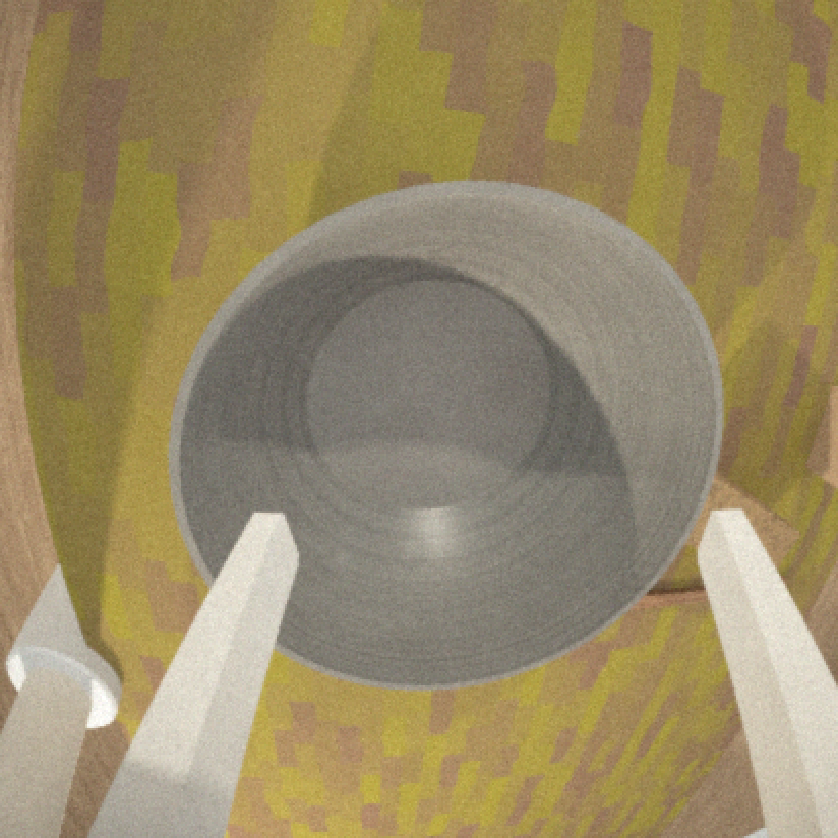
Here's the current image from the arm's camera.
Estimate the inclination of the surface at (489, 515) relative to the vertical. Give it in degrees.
44 deg
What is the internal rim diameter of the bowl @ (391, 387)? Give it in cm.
21.1 centimetres
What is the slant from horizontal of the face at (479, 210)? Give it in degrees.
72 deg
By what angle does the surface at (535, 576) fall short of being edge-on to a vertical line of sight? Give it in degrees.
23 deg
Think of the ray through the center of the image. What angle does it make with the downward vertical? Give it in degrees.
25 deg
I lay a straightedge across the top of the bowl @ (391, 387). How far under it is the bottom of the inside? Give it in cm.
9.2 centimetres
